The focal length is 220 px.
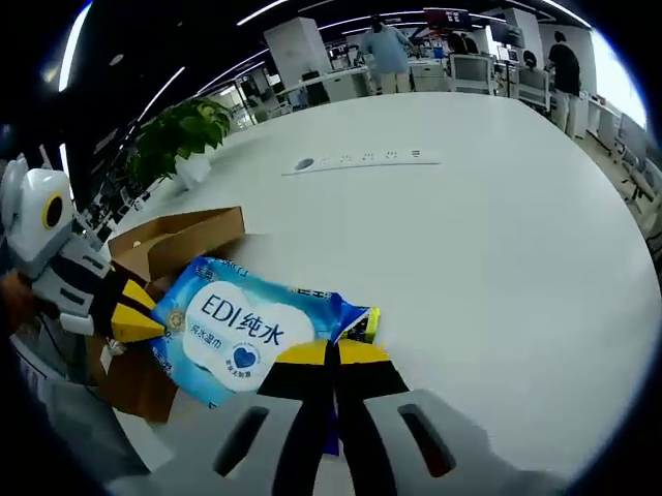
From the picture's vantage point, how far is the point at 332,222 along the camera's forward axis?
0.268 metres

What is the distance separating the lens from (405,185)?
0.907 feet

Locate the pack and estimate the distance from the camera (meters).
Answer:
(233, 330), 0.133 meters

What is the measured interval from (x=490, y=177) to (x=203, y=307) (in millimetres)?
371

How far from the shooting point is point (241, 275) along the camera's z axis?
6.41 inches

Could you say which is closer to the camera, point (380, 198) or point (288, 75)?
point (380, 198)

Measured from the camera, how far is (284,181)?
384mm

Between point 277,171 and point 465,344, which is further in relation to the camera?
point 277,171

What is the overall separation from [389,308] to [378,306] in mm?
10

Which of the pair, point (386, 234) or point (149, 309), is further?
point (386, 234)

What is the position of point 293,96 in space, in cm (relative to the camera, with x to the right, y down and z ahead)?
(-79.5, -302.0, 367.6)

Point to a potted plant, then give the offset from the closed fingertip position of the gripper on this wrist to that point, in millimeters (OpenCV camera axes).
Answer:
[182, 144], offset (-440, -342, 341)

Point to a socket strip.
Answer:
(362, 157)

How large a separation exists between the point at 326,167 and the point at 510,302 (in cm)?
34.1

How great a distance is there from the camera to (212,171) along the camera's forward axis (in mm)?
635

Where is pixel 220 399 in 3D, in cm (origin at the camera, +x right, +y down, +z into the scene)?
(-7.3, 10.3, 10.3)

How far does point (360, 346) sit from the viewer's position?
10.0 cm

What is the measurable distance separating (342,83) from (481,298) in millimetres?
3075

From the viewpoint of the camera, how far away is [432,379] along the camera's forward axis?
0.124m

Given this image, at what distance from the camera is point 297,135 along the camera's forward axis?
0.565 meters
